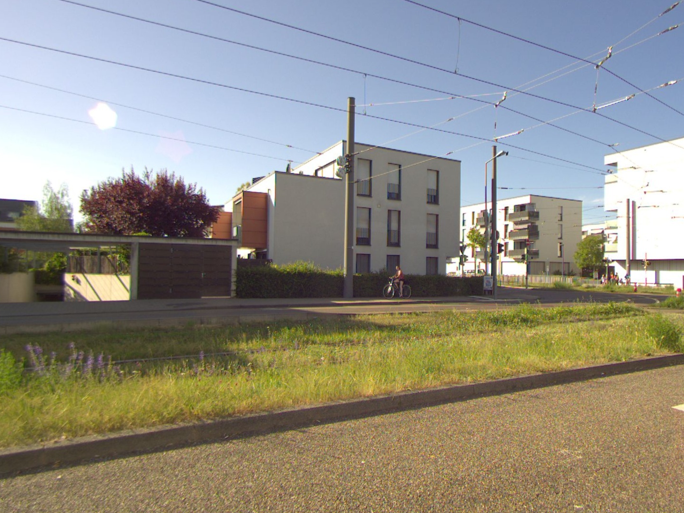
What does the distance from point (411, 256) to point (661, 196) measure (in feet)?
130

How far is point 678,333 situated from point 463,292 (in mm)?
18915

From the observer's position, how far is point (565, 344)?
7550 millimetres

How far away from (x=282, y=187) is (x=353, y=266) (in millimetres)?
6309

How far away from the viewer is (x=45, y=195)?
53.4 meters

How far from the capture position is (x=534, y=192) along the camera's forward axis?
2884 inches

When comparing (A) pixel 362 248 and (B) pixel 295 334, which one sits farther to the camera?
(A) pixel 362 248

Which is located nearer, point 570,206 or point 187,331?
point 187,331

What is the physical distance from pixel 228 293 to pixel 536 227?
63478mm

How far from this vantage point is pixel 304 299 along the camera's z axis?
20626mm

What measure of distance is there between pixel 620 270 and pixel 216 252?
183 ft

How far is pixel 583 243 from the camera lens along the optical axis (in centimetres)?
6363

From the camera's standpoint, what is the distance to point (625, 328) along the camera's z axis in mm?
8752

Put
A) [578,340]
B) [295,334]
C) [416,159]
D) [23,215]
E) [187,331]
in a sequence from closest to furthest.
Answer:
[578,340], [295,334], [187,331], [416,159], [23,215]

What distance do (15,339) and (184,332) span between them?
2.91 m

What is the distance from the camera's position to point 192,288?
835 inches

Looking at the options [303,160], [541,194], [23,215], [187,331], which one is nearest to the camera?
[187,331]

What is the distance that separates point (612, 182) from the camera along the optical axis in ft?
191

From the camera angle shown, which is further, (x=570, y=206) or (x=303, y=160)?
(x=570, y=206)

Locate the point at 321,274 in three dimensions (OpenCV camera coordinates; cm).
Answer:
(-98, 88, 2376)

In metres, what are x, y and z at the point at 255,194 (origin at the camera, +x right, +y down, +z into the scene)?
(-4.97, -3.40, 27.40)

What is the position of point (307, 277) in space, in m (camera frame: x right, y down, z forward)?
(-1.67, 0.98, 23.39)

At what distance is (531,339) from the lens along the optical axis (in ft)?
27.4
